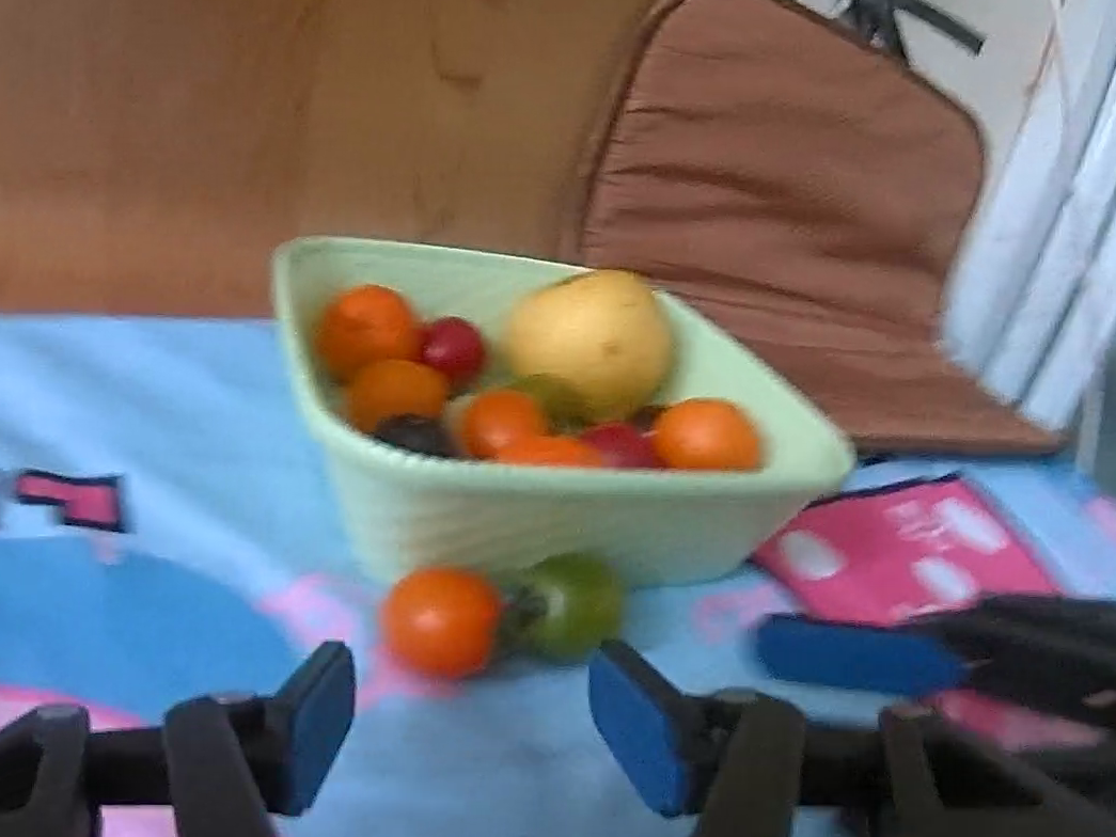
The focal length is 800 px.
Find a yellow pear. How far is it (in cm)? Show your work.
Position in the image: (588, 342)
Edges: (526, 296), (666, 378)
Size in pixels = √((666 − 526)² + (378 − 296)²) = 162 px
Actual size ≈ 6.2 cm
Distance from the camera = focal length × actual size / size in pixels = 800 × 6.2 / 162 = 30.6 cm
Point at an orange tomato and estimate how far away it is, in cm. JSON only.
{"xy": [441, 619], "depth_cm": 18.3}
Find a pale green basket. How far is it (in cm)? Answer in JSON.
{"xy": [572, 516], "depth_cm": 19.8}
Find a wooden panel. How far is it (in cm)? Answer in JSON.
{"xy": [92, 9], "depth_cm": 27.3}
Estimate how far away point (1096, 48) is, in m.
0.45
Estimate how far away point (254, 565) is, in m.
0.21
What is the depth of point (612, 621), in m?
0.20
